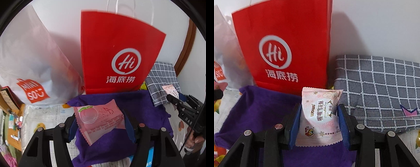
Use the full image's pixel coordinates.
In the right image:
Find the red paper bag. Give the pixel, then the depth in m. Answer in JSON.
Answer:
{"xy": [286, 45], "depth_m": 0.194}

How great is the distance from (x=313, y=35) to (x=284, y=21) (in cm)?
6.1

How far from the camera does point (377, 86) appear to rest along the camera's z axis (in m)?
0.26

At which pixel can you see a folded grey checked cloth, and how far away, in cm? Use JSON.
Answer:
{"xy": [383, 93], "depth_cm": 24.8}

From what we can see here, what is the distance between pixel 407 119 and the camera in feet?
0.64

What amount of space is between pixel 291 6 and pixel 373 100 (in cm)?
27.0

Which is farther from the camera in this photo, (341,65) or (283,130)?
(341,65)

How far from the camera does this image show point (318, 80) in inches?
9.86

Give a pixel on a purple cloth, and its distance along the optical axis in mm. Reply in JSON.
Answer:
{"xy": [257, 107], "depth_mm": 283}

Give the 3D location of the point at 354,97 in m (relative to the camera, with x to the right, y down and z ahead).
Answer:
(0.089, 0.034, 0.241)

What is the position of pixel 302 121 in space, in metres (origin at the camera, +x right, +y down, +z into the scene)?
(-0.015, 0.038, 0.102)

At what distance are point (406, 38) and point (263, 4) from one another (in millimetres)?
413

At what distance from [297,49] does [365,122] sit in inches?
8.11

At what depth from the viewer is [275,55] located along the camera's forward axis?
21.4 centimetres

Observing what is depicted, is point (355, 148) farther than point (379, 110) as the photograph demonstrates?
No

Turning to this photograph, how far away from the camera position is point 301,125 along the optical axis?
100mm

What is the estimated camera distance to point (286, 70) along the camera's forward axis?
24.1cm

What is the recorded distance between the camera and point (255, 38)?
0.19 metres

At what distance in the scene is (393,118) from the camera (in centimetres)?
20.0

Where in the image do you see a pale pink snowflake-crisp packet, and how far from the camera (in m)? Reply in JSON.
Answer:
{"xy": [321, 116], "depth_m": 0.100}

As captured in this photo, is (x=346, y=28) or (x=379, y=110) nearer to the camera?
(x=379, y=110)
